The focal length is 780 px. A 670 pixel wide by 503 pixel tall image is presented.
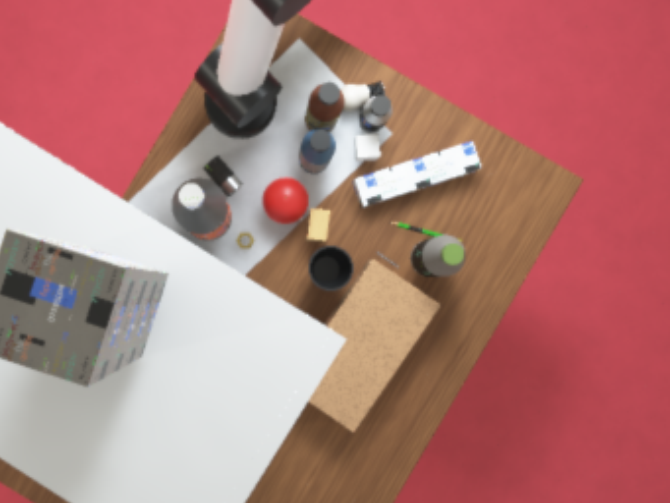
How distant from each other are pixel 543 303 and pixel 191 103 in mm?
1045

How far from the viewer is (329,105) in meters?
1.120

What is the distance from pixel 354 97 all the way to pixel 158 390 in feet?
2.434

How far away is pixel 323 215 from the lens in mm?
1222

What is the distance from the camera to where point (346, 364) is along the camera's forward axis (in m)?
1.200

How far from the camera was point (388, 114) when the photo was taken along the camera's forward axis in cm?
120.0

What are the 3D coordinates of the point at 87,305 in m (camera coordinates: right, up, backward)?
(-0.137, -0.030, -0.421)

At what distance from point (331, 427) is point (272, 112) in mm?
510

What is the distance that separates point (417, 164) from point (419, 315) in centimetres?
23.7

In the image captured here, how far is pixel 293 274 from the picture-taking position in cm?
126.2

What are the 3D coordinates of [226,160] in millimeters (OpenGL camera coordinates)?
(-175, 149, -1260)

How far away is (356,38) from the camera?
1.909 metres

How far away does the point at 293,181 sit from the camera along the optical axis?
1.213 meters

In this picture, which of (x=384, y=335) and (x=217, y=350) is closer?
(x=217, y=350)

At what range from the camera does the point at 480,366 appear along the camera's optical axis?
6.227 feet
